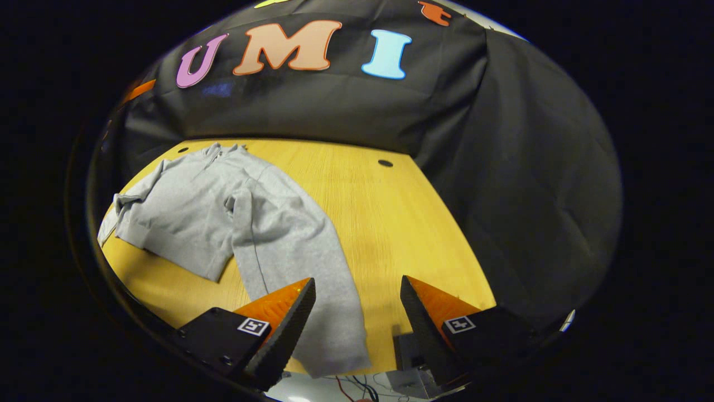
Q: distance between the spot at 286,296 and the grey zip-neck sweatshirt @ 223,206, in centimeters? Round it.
30 cm

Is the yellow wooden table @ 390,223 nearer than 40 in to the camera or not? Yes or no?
yes

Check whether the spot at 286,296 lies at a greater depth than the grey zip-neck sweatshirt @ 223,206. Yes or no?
no

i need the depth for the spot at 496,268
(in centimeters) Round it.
52 cm

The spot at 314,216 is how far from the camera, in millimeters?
300 mm

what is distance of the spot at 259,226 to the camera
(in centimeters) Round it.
25 cm

